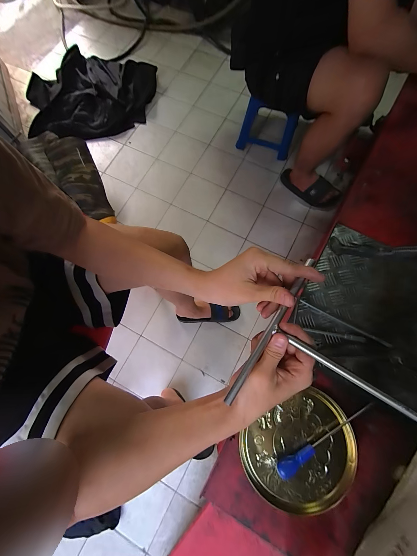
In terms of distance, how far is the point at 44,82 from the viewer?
1.196 meters

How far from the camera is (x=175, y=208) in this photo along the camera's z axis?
3.418 feet

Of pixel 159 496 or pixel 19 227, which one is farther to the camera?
pixel 159 496

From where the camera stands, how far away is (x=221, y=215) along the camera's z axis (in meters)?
1.027

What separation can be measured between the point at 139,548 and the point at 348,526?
68.9cm

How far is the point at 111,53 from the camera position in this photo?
52.36 inches

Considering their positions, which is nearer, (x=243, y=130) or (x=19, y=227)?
(x=19, y=227)

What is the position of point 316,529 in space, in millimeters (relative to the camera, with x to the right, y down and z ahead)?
(235, 557, 459)

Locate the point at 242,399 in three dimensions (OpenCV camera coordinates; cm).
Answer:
(3.9, 14.5, 24.8)

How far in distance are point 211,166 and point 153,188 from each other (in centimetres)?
31.9

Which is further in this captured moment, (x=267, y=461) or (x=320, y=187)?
(x=320, y=187)

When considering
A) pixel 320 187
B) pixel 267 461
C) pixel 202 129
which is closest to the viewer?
pixel 267 461

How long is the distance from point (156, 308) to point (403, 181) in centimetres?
95.6

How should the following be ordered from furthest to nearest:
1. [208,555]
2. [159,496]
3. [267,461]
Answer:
[159,496]
[208,555]
[267,461]

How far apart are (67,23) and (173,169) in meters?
1.454

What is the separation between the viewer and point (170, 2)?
5.008 feet

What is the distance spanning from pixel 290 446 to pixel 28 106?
6.444 feet

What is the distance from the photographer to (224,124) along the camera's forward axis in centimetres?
119.1

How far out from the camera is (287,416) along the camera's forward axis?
513 mm

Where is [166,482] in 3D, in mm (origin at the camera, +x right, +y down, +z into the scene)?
(-155, 747, 734)

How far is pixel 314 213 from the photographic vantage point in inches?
40.37

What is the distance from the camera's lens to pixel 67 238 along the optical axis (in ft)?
1.003

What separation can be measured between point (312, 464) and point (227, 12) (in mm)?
2034
